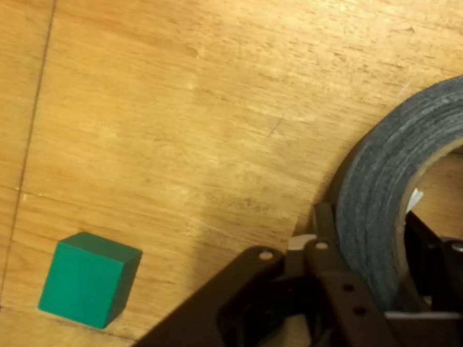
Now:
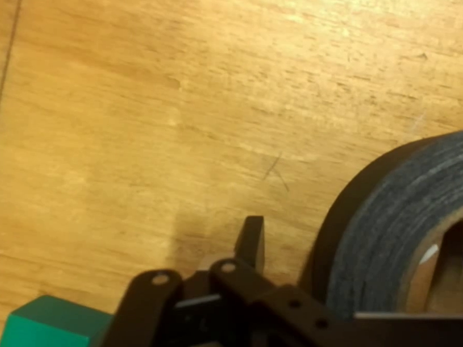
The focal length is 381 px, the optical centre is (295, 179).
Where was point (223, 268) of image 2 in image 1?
on the gripper
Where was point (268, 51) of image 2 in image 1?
[274, 24]
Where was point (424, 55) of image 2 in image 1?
[411, 28]
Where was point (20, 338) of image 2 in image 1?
[67, 262]
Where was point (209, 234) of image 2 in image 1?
[221, 183]
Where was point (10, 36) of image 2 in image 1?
[51, 8]
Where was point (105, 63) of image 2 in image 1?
[133, 33]
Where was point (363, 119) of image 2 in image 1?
[356, 85]
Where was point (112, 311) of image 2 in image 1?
[140, 247]
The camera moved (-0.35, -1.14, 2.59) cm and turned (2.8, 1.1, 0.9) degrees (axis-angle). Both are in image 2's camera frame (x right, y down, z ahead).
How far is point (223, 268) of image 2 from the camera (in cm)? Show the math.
Match in image 1: it moves with the camera, so can't triangulate
Depth by eye ≈ 11.4 cm
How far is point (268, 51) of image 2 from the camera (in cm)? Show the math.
Match in image 1: (274, 24)
Lens distortion: small
Without the rotation = (274, 24) rotated by (-2.8, -1.1, -0.9) degrees = (265, 46)
Disparity in y = 46 - 51 = -5 px, too small to triangulate
Depth by eye ≈ 16.0 cm
